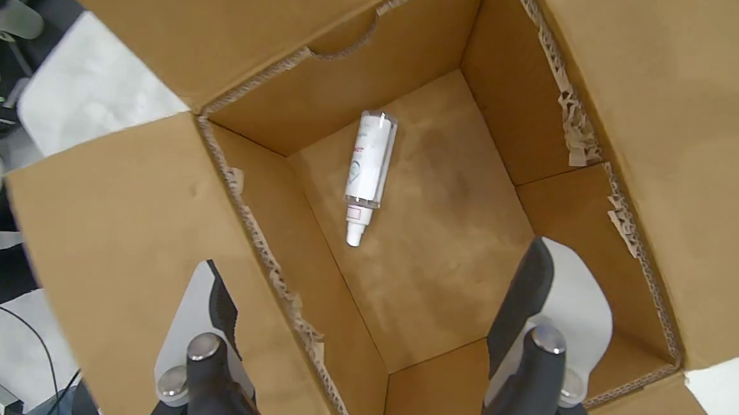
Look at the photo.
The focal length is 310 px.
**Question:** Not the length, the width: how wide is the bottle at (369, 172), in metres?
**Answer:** 0.04 m.

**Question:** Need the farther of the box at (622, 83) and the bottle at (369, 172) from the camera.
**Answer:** The bottle.

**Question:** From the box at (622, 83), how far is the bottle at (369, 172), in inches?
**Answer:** 9 in.

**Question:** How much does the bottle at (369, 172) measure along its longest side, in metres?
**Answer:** 0.15 m.

